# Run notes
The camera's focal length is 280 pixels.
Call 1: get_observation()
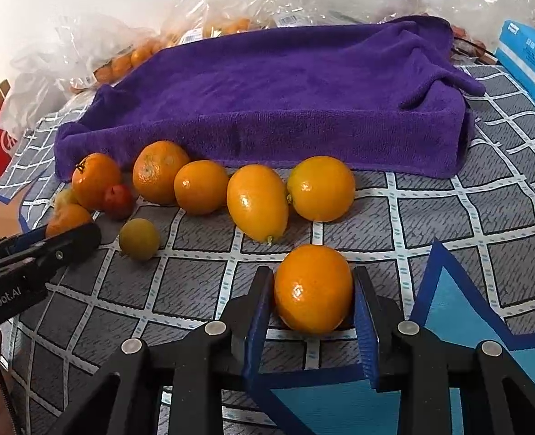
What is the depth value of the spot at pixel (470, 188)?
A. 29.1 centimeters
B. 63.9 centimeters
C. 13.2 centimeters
C
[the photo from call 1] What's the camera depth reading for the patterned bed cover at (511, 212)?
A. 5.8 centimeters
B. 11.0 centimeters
B
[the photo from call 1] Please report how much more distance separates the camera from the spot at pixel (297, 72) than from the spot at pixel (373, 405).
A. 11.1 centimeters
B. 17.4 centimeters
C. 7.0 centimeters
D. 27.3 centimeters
B
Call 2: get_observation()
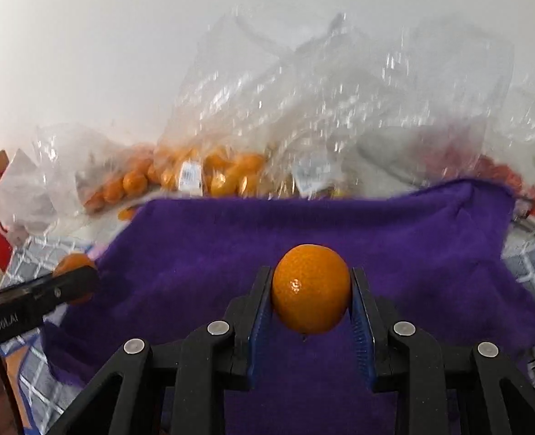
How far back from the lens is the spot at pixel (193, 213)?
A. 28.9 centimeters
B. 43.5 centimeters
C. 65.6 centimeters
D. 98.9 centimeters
A
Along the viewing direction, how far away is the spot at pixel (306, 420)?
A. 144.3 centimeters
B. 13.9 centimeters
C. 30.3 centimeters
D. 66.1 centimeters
B
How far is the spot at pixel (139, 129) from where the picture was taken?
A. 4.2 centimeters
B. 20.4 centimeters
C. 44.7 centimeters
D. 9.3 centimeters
C
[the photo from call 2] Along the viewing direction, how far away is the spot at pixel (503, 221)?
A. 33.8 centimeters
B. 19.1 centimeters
B
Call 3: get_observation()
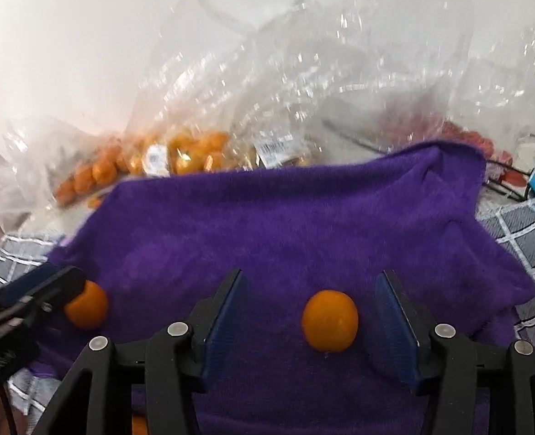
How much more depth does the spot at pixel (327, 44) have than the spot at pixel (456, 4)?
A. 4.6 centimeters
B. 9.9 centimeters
B
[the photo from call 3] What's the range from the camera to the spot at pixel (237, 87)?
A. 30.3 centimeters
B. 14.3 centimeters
A
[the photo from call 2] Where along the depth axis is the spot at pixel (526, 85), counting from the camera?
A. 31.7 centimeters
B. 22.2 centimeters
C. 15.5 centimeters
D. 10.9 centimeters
B
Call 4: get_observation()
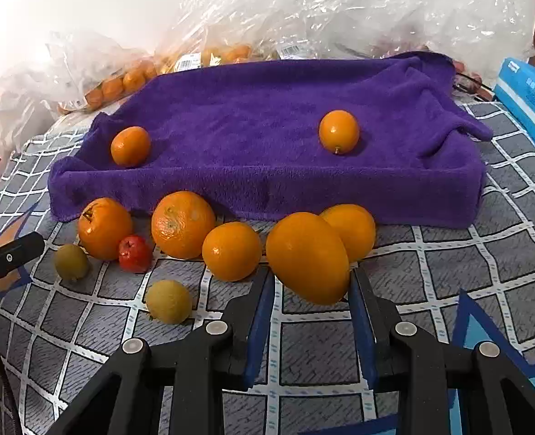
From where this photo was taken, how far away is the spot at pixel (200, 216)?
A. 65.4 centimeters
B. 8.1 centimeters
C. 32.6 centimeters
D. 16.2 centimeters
D
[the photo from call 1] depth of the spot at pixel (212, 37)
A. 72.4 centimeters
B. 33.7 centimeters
B
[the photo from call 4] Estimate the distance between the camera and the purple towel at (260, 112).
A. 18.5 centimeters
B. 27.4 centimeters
B
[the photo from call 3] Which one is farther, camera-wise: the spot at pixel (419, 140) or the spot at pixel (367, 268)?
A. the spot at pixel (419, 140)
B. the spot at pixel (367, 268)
A
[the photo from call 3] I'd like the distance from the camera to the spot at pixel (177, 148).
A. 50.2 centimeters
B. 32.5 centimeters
B
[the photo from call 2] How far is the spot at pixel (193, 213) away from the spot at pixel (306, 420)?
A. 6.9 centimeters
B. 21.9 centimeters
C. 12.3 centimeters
B
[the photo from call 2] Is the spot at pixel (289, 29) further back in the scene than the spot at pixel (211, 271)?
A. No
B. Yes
B
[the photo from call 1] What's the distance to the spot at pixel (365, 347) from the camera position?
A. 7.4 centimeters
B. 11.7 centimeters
A
